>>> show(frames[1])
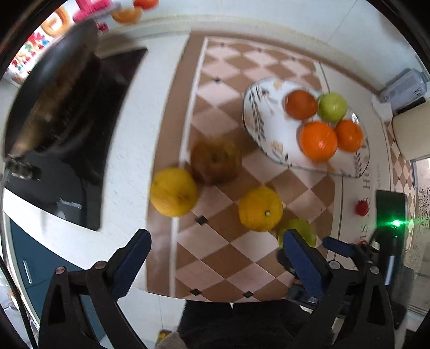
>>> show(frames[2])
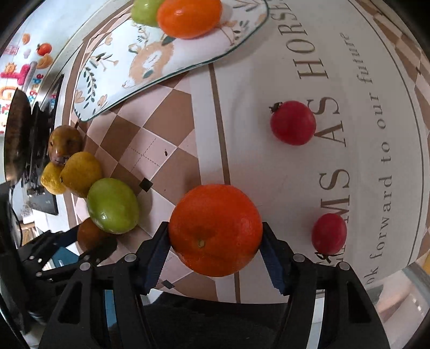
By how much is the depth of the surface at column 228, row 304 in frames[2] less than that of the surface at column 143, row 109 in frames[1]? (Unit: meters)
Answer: 0.104 meters
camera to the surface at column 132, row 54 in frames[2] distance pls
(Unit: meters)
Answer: 0.148 meters
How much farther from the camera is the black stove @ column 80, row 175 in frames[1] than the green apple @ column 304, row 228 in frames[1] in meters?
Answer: 0.035 meters
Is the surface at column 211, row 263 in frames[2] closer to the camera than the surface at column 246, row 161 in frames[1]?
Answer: Yes
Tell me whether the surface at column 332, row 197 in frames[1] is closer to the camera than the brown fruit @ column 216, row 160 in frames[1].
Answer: No
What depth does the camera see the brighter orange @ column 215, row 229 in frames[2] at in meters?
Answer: 0.088 meters
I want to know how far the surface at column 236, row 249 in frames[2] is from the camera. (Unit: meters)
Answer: 0.086 meters
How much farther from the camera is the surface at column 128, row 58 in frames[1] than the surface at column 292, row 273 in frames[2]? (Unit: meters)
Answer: 0.199 meters
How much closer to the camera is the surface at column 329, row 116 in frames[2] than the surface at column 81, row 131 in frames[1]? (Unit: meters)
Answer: 0.129 meters
